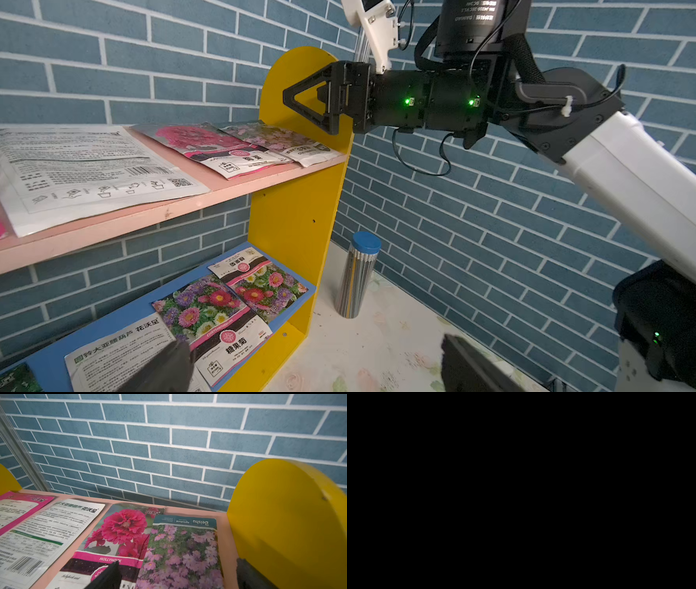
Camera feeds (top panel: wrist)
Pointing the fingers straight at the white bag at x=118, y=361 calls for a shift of 0.252 m to the left and 0.243 m down.
